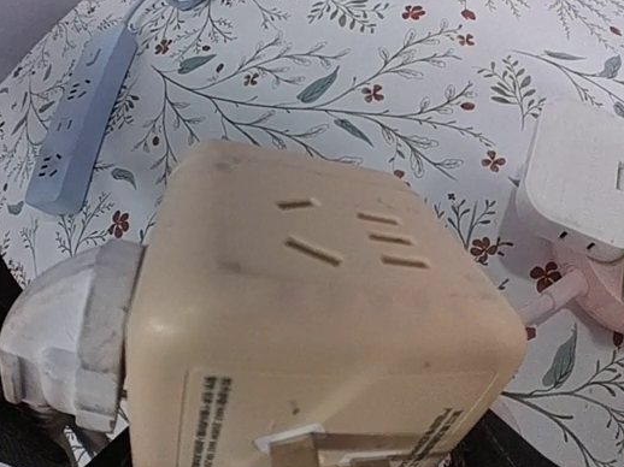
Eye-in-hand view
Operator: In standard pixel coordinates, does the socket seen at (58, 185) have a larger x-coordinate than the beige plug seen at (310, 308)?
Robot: no
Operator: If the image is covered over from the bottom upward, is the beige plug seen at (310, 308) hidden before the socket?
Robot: yes
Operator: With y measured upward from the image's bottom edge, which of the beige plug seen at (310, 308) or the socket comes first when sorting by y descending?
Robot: the socket
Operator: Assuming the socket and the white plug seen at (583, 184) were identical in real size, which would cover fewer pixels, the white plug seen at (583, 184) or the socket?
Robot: the socket
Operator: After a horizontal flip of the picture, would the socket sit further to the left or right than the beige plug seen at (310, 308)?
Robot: right
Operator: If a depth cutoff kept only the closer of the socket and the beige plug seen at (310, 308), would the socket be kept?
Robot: no
